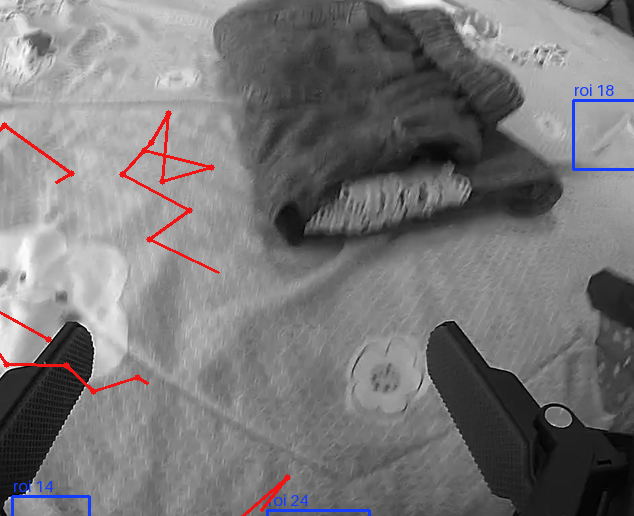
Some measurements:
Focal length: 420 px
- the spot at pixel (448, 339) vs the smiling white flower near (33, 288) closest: The spot at pixel (448, 339)
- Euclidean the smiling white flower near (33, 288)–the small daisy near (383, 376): 15.2 cm
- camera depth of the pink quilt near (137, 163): 20.3 cm
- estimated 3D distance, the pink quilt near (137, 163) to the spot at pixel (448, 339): 17.8 cm
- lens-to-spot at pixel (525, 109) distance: 31.5 cm
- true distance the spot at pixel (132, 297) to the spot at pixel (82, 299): 2.3 cm
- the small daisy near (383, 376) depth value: 16.0 cm
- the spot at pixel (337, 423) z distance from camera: 15.0 cm
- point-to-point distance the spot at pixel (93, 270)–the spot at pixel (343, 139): 12.1 cm
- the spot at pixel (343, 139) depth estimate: 16.3 cm
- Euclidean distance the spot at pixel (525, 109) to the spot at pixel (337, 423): 30.6 cm
